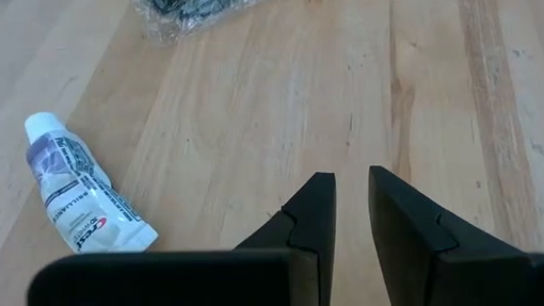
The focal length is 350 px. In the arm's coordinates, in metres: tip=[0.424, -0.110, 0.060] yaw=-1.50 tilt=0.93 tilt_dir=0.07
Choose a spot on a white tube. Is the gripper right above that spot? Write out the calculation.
White tube: pixel (80, 196)
Going straight down, the gripper lands at: (339, 234)
Offset right in the image ≈ -0.120 m
Offset up in the image ≈ 0.013 m
Image right, in the arm's axes = (cos(yaw), sin(yaw)) = (cos(-1.50), sin(-1.50)) = (0.071, -0.997)
Image up, in the arm's axes = (-sin(yaw), cos(yaw)) = (0.997, 0.071)
Move = offset right · image right + offset up · image up = -0.120 · (0.071, -0.997) + 0.013 · (0.997, 0.071) = (0.004, 0.121) m
Target = tip + move = (0.424, -0.110) + (0.004, 0.121) = (0.428, 0.011) m
Length of the move = √(0.004² + 0.121²) = 0.121 m
Lined up (within 0.02 m)? 0.121 ≥ 0.02, so no
